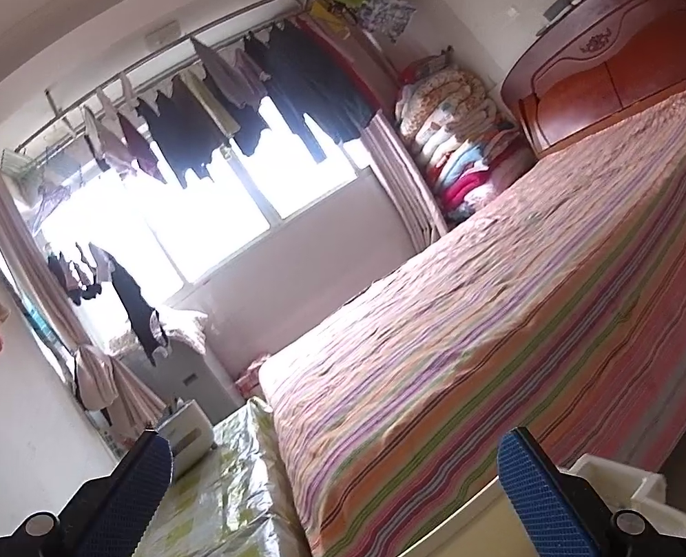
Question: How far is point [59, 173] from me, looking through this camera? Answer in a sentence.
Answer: Point [59, 173] has a depth from the camera of 215.9 cm.

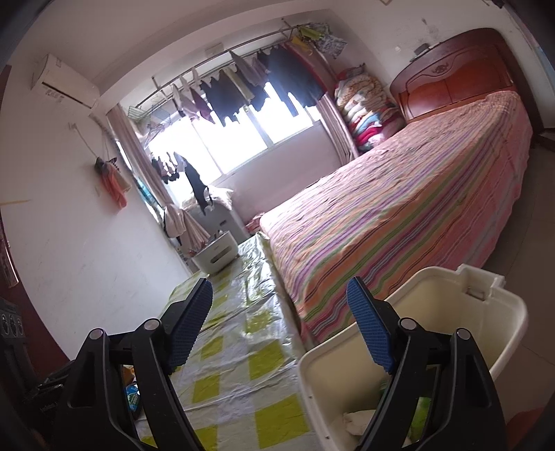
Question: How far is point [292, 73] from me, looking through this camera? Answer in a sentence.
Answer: Point [292, 73] has a depth from the camera of 212.3 cm.

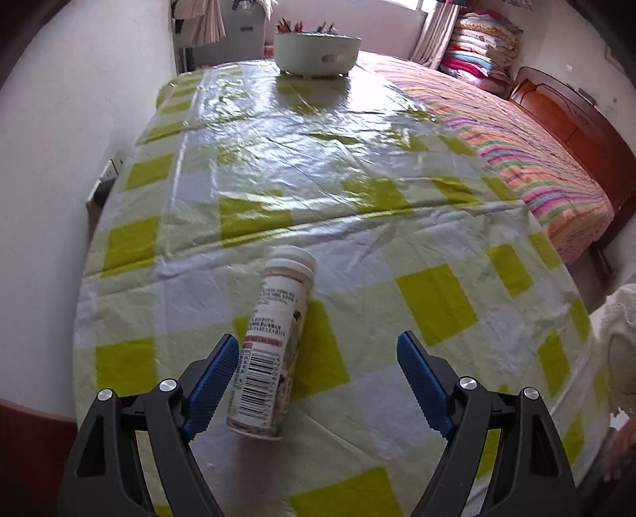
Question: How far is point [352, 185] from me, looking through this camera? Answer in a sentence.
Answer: Point [352, 185] has a depth from the camera of 21.9 cm.

